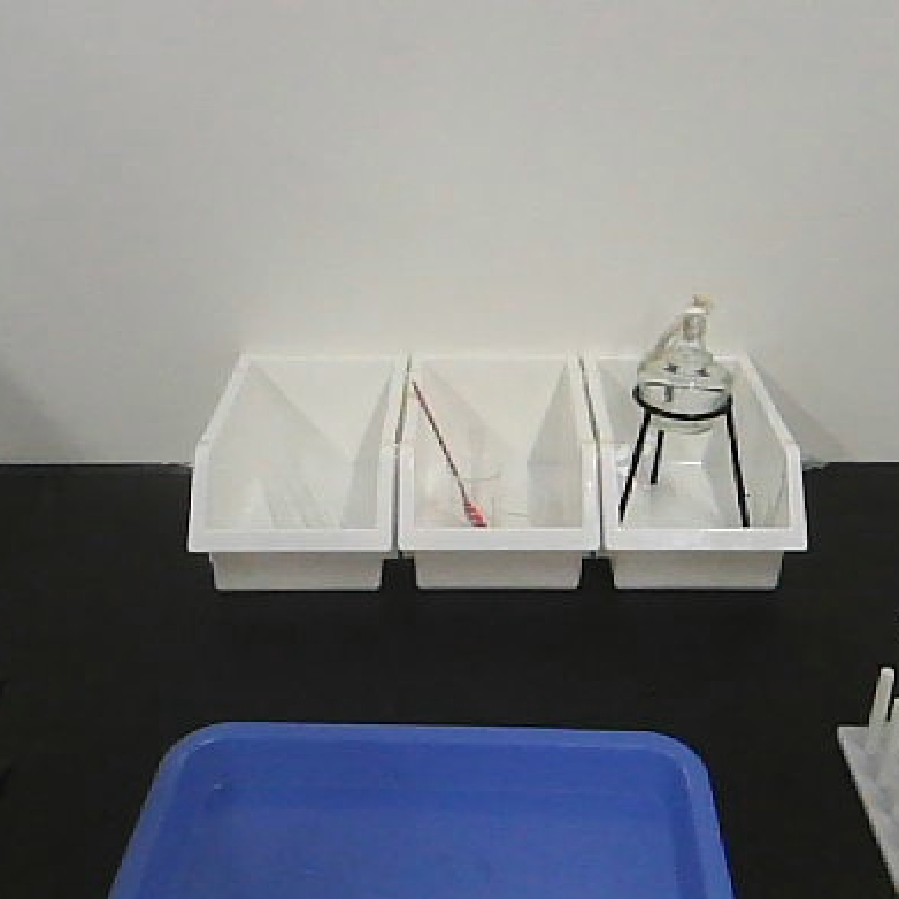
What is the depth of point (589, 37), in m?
0.93
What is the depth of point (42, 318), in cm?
103.8
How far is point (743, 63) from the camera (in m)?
0.94
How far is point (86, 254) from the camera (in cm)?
100.5
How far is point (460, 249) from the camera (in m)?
1.00
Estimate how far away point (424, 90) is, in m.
0.95
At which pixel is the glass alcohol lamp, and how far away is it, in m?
(681, 380), 0.939 m
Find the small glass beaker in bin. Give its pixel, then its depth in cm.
(481, 497), 98.9 cm
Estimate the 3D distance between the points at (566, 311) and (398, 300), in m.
0.15
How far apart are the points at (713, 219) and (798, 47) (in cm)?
15.6
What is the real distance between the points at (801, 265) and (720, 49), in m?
0.20
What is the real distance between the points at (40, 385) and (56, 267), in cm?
11.7
